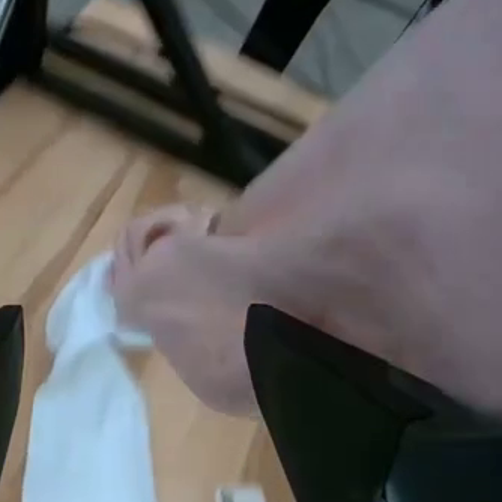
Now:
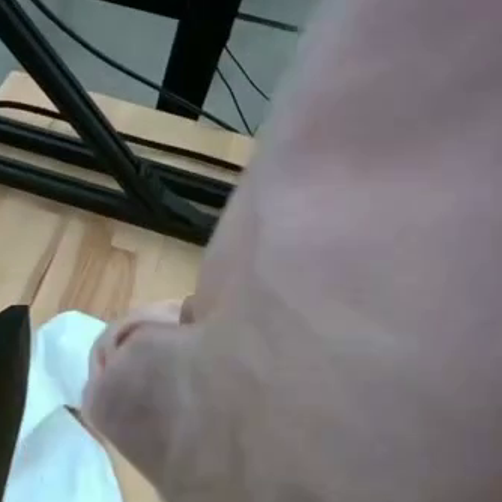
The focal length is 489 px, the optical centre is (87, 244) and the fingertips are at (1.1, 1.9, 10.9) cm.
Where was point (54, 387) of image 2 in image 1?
[101, 316]
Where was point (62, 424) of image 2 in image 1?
[102, 353]
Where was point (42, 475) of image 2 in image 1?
[77, 396]
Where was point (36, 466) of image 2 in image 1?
[73, 388]
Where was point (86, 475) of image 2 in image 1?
[117, 404]
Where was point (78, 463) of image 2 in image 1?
[112, 392]
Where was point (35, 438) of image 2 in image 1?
[75, 362]
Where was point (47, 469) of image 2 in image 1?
[82, 392]
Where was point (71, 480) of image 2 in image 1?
[102, 405]
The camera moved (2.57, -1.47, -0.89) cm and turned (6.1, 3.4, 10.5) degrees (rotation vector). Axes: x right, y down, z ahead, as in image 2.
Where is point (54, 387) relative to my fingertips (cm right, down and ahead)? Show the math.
Match in image 1: (101, 316)
Lens distortion: small
Corrected for the turn = (101, 316) rotated by (-6.1, -3.4, -10.5) degrees = (90, 369)
Parallax in x = 90 - 54 = 36 px
Pixels from centre = 90 - 87 = 3 px
Depth = (focal length · move right - pixels from centre · move ahead) / parallax = (489 · 2.57 - 3 · (-0.89)) / 36 = (1256.73 - (-2.67)) / 36 = 1259.4 / 36 = 35.0 cm
Right of the camera = (x - centre x) · depth / focal length = (54 - 87) · 35.0 / 489 = -2.4 cm
Down from the camera = (y - centre y) · depth / focal length = (387 - 244) · 35.0 / 489 = 10.2 cm
Offset = (right, down, depth) - fingertips = (-2.4, 10.2, 35.0) - (1.1, 1.9, 10.9) = (-3.5, 8.3, 24.1) cm
Between the fingers? no
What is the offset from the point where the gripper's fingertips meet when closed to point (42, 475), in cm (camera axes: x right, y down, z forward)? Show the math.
Match in image 1: (77, 396)
Lens distortion: small
Corrected for the turn = (77, 396) rotated by (-6.1, -3.4, -10.5) degrees = (81, 457)
Parallax in x = 81 - 42 = 39 px
Pixels from centre = 81 - 87 = -6 px
Depth = (focal length · move right - pixels from centre · move ahead) / parallax = (489 · 2.57 - (-6) · (-0.89)) / 39 = (1256.73 - 5.34) / 39 = 1251.39 / 39 = 32.1 cm
Right of the camera = (x - centre x) · depth / focal length = (42 - 87) · 32.1 / 489 = -3.0 cm
Down from the camera = (y - centre y) · depth / focal length = (475 - 244) · 32.1 / 489 = 15.2 cm
Offset = (right, down, depth) - fingertips = (-3.0, 15.2, 32.1) - (1.1, 1.9, 10.9) = (-4.1, 13.3, 21.2) cm
Between the fingers? no
